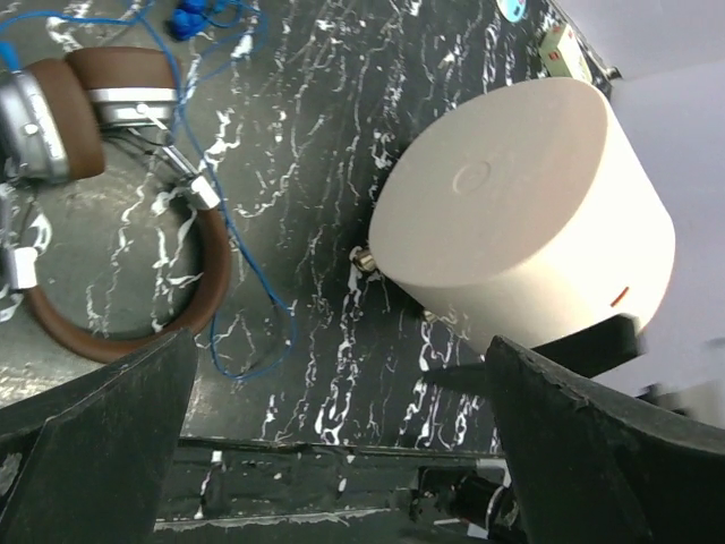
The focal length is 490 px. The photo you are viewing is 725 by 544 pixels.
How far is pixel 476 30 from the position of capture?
66.2 cm

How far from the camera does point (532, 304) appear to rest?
15.61 inches

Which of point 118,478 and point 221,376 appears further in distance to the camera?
point 221,376

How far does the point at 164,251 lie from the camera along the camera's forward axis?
39.4 centimetres

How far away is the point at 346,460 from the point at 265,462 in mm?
105

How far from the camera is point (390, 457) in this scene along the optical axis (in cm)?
58.9

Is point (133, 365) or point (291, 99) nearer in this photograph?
point (133, 365)

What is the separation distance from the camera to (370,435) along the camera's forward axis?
56.5cm

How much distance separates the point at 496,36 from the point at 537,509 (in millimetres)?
714

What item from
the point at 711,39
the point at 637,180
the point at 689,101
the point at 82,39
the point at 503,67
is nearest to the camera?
the point at 82,39

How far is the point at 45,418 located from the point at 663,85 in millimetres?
1115

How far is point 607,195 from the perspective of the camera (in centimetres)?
36.8

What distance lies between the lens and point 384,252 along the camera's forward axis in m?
0.480

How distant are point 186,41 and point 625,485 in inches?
17.04

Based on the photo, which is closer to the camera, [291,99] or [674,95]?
[291,99]

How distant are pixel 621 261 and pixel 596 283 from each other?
0.093 feet

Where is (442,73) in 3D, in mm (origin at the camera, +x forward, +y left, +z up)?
(618, -100, 249)

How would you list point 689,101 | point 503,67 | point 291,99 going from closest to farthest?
point 291,99
point 503,67
point 689,101

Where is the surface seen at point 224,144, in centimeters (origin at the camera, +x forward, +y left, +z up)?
(42.6, 12.1, 11.2)

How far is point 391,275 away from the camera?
1.503 ft

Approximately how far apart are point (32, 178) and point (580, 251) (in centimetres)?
38.0

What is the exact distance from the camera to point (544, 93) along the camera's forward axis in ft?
1.489

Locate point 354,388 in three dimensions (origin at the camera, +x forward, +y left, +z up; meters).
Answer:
(0.544, 0.010, -0.129)
